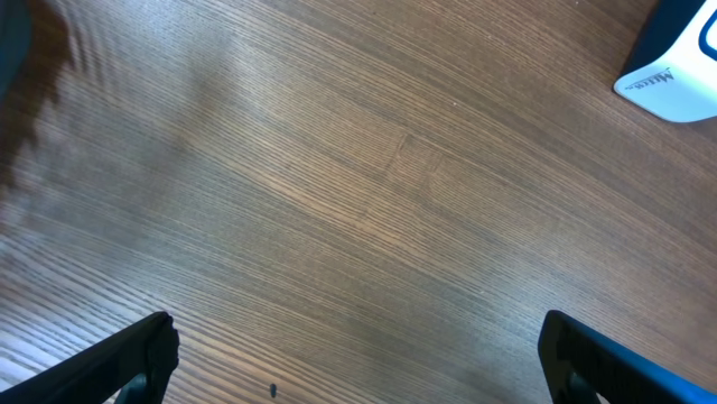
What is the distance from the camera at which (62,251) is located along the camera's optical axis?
28.9 centimetres

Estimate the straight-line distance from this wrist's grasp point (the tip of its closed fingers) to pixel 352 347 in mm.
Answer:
251

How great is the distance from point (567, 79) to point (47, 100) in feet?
1.44

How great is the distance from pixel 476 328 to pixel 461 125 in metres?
0.19

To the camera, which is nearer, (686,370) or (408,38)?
(408,38)

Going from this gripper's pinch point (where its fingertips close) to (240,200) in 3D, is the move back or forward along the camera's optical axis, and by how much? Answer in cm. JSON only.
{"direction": "forward", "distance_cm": 20.9}

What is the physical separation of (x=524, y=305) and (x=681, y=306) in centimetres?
17.5

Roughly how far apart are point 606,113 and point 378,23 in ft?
0.76

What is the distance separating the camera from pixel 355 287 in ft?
1.06

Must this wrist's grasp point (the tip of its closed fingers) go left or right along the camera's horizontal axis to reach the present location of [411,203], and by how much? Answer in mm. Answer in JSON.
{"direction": "right", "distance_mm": 47}

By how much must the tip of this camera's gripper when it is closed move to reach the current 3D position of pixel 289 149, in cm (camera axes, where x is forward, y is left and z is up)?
(21.1, 5.8, 7.8)

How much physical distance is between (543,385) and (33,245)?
47.1cm

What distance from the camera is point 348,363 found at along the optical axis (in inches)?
12.90

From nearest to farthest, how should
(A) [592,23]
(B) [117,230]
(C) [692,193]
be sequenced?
(B) [117,230]
(A) [592,23]
(C) [692,193]

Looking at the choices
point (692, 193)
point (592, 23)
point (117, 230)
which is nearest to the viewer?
point (117, 230)

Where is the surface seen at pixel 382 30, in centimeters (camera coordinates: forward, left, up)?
(30.9, -2.0, 14.6)

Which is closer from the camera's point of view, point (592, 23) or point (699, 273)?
point (592, 23)

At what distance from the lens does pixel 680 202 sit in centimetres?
36.1

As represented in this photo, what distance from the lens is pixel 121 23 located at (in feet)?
0.92

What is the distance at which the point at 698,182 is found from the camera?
0.36 m

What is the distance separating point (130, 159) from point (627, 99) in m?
0.45

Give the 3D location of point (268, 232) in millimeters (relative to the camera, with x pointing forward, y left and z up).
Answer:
(309, 77, -26)

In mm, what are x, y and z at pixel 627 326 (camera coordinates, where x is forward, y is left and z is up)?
(364, -272, -125)

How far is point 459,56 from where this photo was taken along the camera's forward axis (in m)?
0.32

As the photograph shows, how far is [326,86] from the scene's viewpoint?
30.6 centimetres

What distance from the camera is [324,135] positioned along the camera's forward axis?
1.013 feet

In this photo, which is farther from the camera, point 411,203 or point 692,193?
point 692,193
